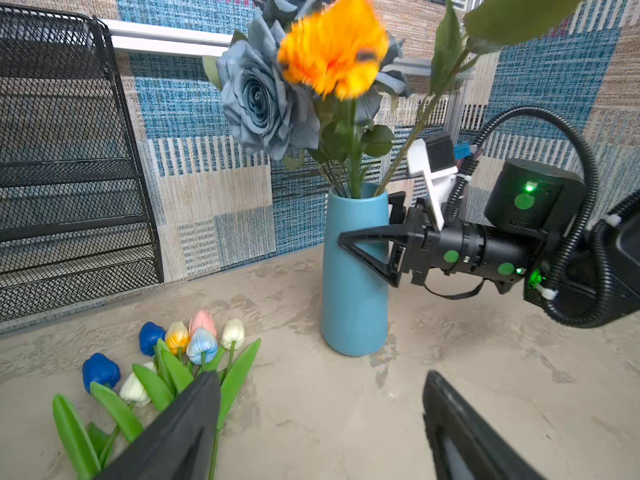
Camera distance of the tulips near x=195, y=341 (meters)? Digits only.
0.348

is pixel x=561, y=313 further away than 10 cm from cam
Yes

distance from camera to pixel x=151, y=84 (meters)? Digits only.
0.418

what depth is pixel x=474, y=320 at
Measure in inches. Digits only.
18.1

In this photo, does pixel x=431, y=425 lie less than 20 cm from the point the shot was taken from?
Yes

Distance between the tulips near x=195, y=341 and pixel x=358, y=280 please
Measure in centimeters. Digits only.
22.1

